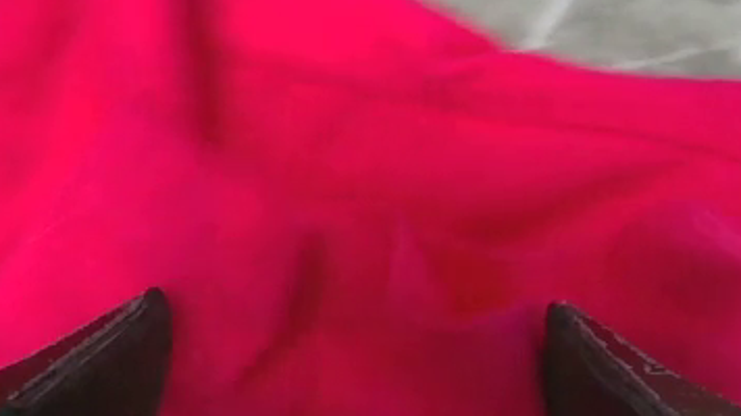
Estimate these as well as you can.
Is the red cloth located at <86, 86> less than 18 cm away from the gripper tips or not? yes
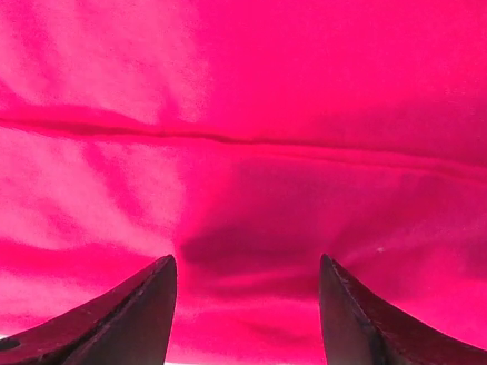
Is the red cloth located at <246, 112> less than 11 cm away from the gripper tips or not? yes
